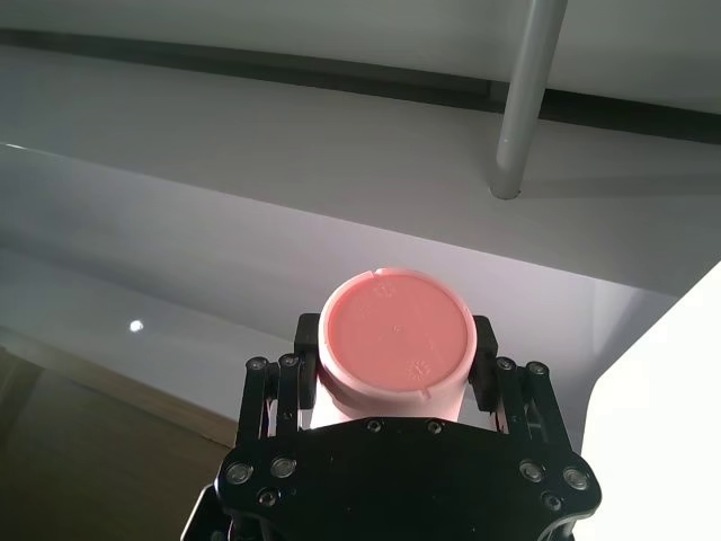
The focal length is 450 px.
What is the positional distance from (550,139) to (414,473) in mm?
853

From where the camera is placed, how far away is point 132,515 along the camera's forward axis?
0.981 m

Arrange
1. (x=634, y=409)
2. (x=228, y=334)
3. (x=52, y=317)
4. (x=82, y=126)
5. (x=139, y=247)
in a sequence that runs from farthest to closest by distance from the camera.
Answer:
(x=52, y=317)
(x=228, y=334)
(x=139, y=247)
(x=82, y=126)
(x=634, y=409)

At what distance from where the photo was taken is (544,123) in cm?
85.9

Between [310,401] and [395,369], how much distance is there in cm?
3.1

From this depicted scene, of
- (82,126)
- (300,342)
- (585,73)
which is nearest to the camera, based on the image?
(300,342)

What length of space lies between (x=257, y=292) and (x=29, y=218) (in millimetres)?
708

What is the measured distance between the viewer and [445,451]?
10.9 cm

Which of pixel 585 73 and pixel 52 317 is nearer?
pixel 585 73

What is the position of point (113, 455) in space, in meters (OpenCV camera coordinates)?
(-0.602, 0.435, 1.060)

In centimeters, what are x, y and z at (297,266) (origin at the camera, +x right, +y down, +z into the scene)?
(-12.9, -1.8, 88.2)

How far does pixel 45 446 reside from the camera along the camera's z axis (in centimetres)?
109.3

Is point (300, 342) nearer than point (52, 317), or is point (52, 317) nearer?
point (300, 342)

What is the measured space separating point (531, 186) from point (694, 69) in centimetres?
30.4

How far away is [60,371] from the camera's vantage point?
1183 mm

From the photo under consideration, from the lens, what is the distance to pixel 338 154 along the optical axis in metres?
0.844

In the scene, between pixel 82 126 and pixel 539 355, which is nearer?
pixel 539 355

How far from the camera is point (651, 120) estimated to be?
0.828 metres

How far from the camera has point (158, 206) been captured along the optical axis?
909mm

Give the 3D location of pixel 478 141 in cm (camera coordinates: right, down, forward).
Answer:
(21.8, -25.4, 83.9)

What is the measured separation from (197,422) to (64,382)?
0.435 metres

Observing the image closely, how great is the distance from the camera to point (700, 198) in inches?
27.51

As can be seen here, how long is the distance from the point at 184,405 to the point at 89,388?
11.81 inches
